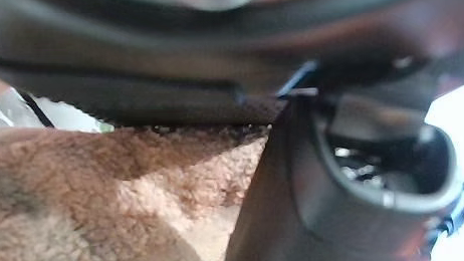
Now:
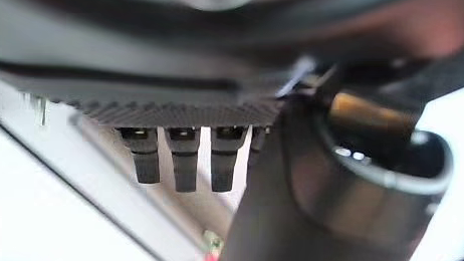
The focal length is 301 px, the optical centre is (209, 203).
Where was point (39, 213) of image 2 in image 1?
hidden
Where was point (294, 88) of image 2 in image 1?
on the gripper
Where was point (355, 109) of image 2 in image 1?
on the gripper
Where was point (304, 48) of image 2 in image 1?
on the gripper
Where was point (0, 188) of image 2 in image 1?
hidden
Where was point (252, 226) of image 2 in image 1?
on the gripper
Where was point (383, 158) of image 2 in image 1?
on the gripper
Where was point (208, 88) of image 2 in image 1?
on the gripper
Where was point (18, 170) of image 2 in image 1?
hidden
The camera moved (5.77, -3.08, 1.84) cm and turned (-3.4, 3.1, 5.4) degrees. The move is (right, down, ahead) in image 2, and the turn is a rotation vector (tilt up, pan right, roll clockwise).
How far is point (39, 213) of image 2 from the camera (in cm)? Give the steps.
In image 1: hidden, so can't triangulate
Depth by eye ≈ 113.5 cm
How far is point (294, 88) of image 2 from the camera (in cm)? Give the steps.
In image 1: it moves with the camera, so can't triangulate
Depth by eye ≈ 6.3 cm
